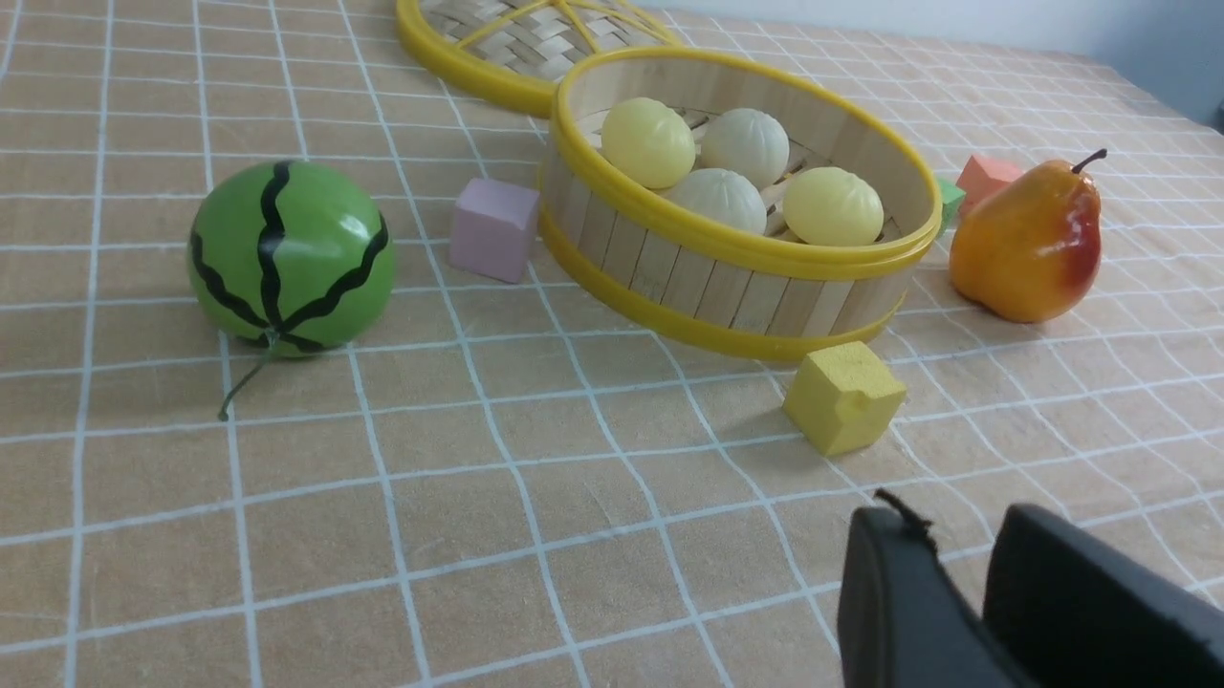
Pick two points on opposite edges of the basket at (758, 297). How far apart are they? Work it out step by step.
True size ≈ 19.6 cm
Opposite edges: (548, 145), (915, 267)
Size in pixels = √((915 - 548)² + (267 - 145)²) = 387 px
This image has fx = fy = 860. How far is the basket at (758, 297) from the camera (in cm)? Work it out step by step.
Distance from the camera = focal length × true size / size in pixels = 860 × 19.6 / 387 = 43.6 cm
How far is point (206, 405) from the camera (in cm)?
32.9
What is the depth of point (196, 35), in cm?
54.4
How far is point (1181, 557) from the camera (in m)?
0.41
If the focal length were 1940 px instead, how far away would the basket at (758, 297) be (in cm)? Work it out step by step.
Distance from the camera = focal length × true size / size in pixels = 1940 × 19.6 / 387 = 98.3 cm
